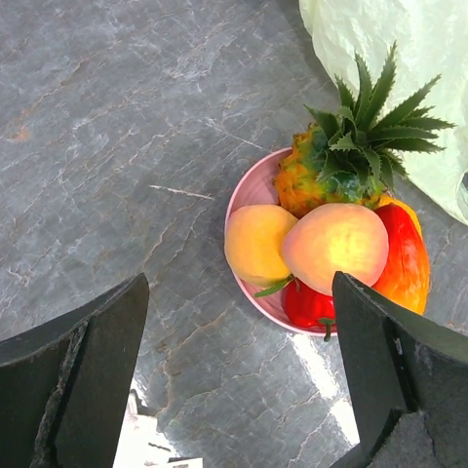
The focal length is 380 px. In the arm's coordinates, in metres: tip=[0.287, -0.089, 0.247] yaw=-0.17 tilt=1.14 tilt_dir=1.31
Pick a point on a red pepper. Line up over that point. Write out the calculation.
Red pepper: pixel (308, 307)
Where the gripper would land: (199, 313)
Error right in the image ≈ 0.094 m
Error up in the image ≈ 0.003 m
Image right, in the arm's axes = (cos(yaw), sin(yaw)) = (cos(-0.17), sin(-0.17)) = (0.986, -0.169)
Image up, in the arm's axes = (-sin(yaw), cos(yaw)) = (0.169, 0.986)
Move = error right · image right + error up · image up = 0.094 · (0.986, -0.169) + 0.003 · (0.169, 0.986) = (0.093, -0.013) m
Goal = tip + move = (0.287, -0.089) + (0.093, -0.013) = (0.380, -0.102) m
Distance to move = √(0.093² + (-0.013)²) = 0.094 m
Already lined up (within 0.02 m)? 0.094 ≥ 0.02, so no
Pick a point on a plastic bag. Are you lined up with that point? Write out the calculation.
Plastic bag: pixel (457, 39)
Where the gripper would land: (199, 313)
Error right in the image ≈ 0.256 m
Error up in the image ≈ 0.276 m
Image right, in the arm's axes = (cos(yaw), sin(yaw)) = (cos(-0.17), sin(-0.17)) = (0.986, -0.169)
Image up, in the arm's axes = (-sin(yaw), cos(yaw)) = (0.169, 0.986)
Move = error right · image right + error up · image up = 0.256 · (0.986, -0.169) + 0.276 · (0.169, 0.986) = (0.299, 0.229) m
Goal = tip + move = (0.287, -0.089) + (0.299, 0.229) = (0.586, 0.140) m
Distance to move = √(0.299² + 0.229²) = 0.377 m
Lined up (within 0.02 m)? 0.377 ≥ 0.02, so no
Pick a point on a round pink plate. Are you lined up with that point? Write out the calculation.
Round pink plate: pixel (253, 190)
Where the gripper would land: (199, 313)
Error right in the image ≈ 0.053 m
Error up in the image ≈ 0.126 m
Image right, in the arm's axes = (cos(yaw), sin(yaw)) = (cos(-0.17), sin(-0.17)) = (0.986, -0.169)
Image up, in the arm's axes = (-sin(yaw), cos(yaw)) = (0.169, 0.986)
Move = error right · image right + error up · image up = 0.053 · (0.986, -0.169) + 0.126 · (0.169, 0.986) = (0.074, 0.115) m
Goal = tip + move = (0.287, -0.089) + (0.074, 0.115) = (0.361, 0.026) m
Distance to move = √(0.074² + 0.115²) = 0.137 m
Lined up (within 0.02 m)? 0.137 ≥ 0.02, so no
